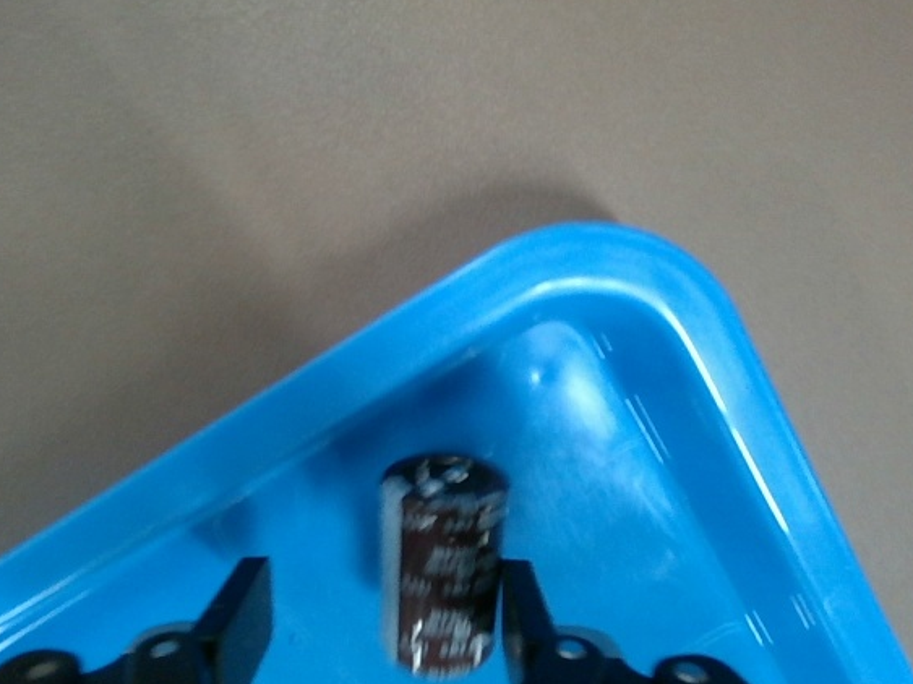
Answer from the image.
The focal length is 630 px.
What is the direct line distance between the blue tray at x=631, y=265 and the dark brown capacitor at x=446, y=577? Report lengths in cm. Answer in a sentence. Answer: The real-world distance between the blue tray at x=631, y=265 and the dark brown capacitor at x=446, y=577 is approximately 7.6 cm.
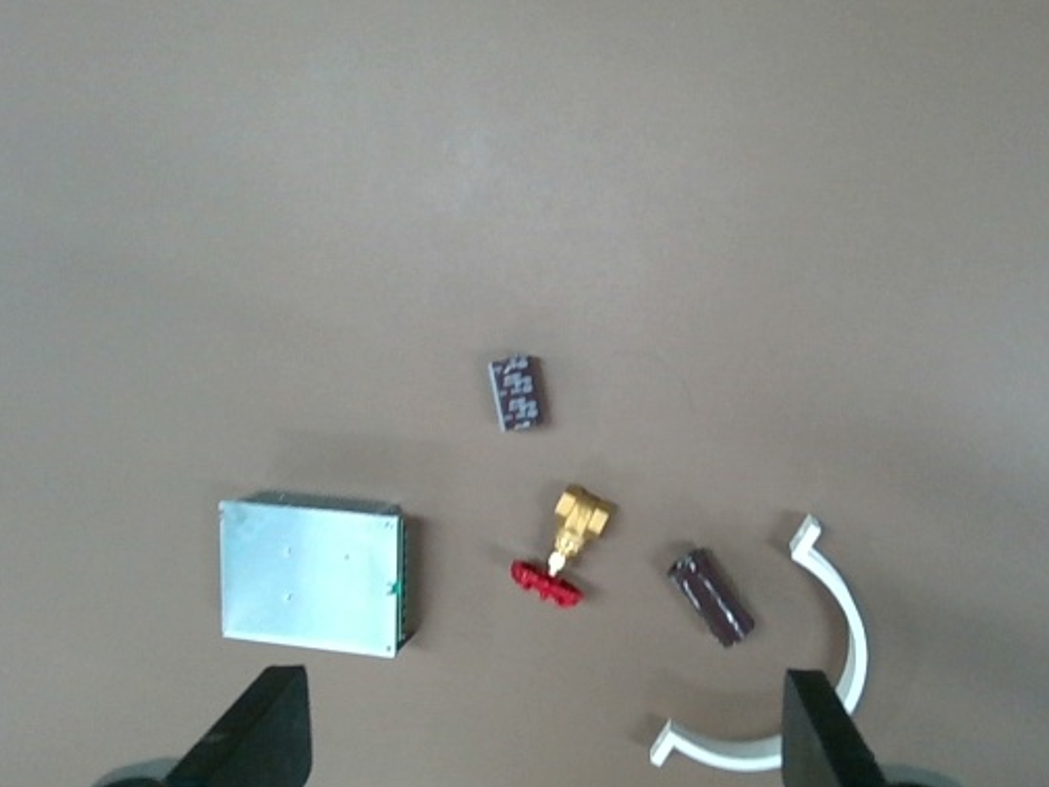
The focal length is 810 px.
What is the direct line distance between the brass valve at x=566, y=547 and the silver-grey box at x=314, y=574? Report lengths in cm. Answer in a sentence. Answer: The real-world distance between the brass valve at x=566, y=547 and the silver-grey box at x=314, y=574 is approximately 17.6 cm.
